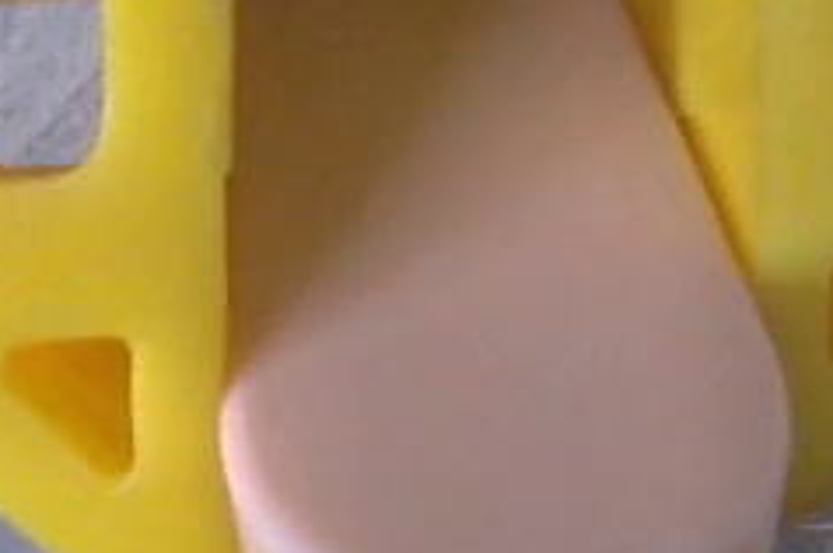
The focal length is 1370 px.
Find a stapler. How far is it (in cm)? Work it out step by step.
Pixel: (498, 348)
Edges: (222, 416), (789, 416)
Apparent size = 789 − 222 = 567 px
Actual size ≈ 2.1 cm
Distance = focal length × actual size ÷ apparent size = 1370 × 2.1 ÷ 567 = 5.1 cm
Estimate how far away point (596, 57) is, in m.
0.063
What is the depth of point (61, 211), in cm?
4.9
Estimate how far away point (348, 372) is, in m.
0.052
